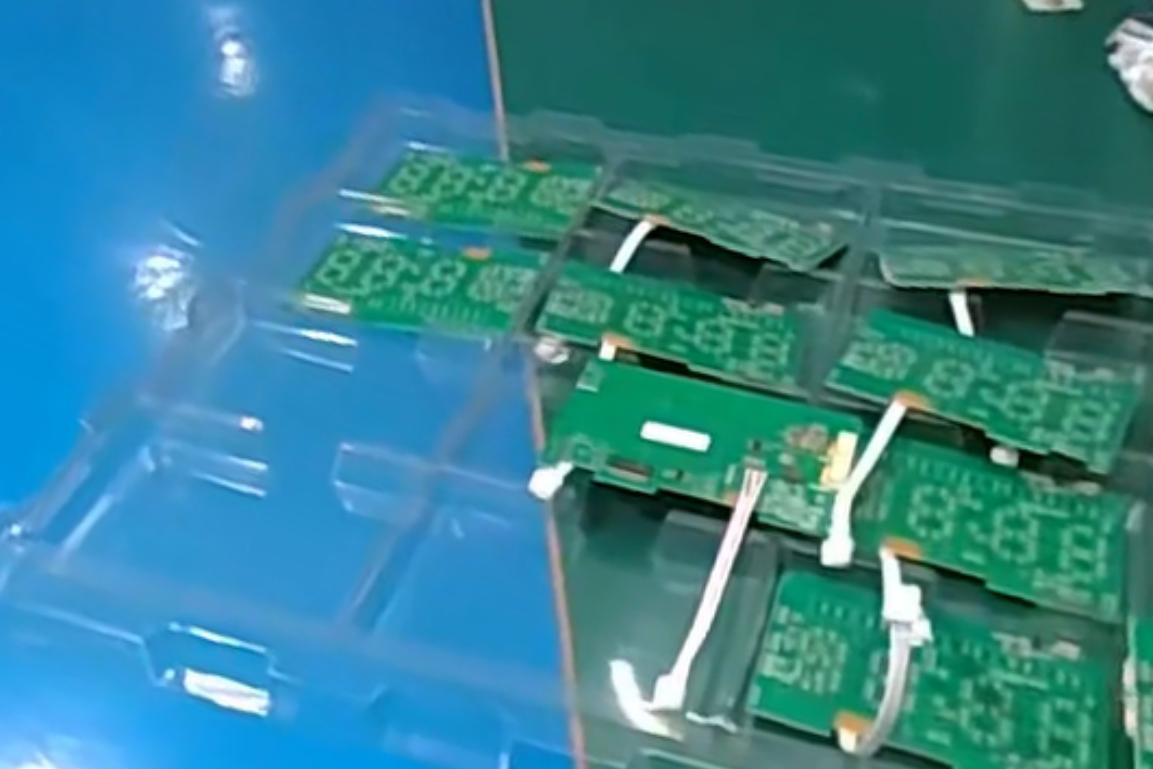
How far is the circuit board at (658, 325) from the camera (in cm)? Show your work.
Edges: (545, 298), (801, 356)
Real span ≈ 13.7 cm
Span in pixels = √((801 - 545)² + (356 - 298)²) = 262 px
Focal length ≈ 1390 px
Depth = focal length × real span / span in pixels = 1390 × 13.7 / 262 = 72.7 cm
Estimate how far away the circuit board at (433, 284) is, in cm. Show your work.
Edges: (310, 268), (525, 302)
Real span ≈ 12.0 cm
Span in pixels = √((525 - 310)² + (302 - 268)²) = 218 px
Depth = focal length × real span / span in pixels = 1390 × 12.0 / 218 = 76.5 cm
